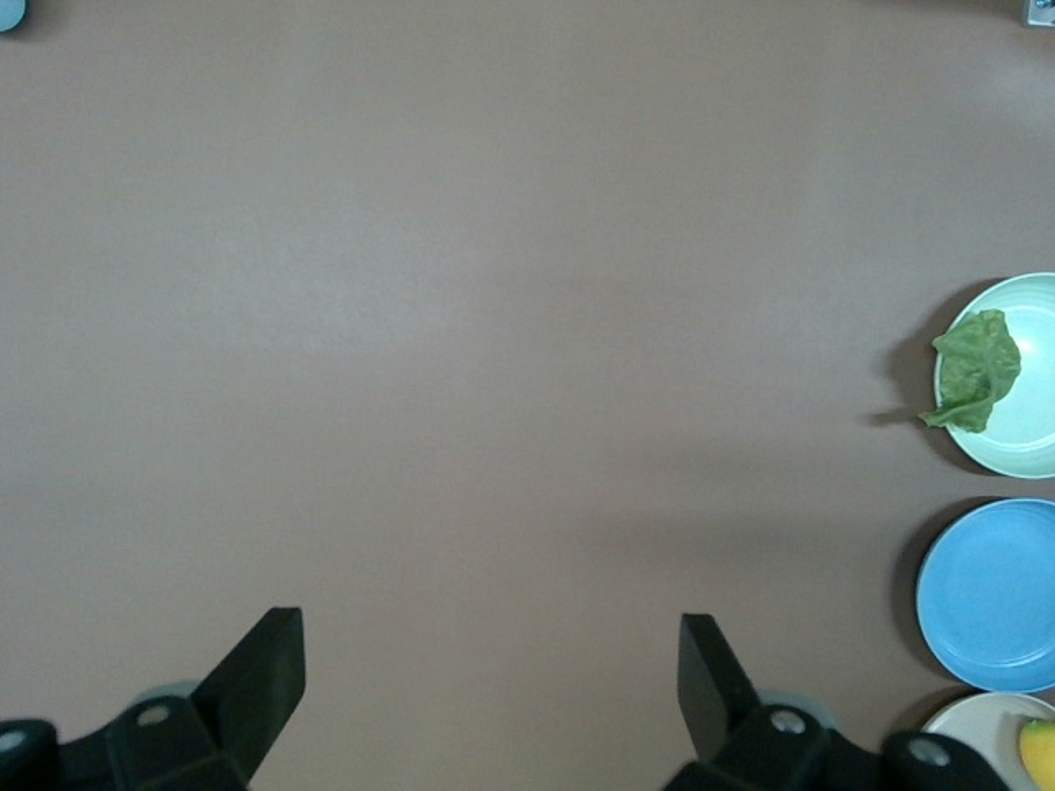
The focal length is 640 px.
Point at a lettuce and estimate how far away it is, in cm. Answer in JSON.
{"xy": [976, 368], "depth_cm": 60.1}
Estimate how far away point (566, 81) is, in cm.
60.7
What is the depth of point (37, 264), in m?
0.620
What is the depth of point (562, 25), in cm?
60.3
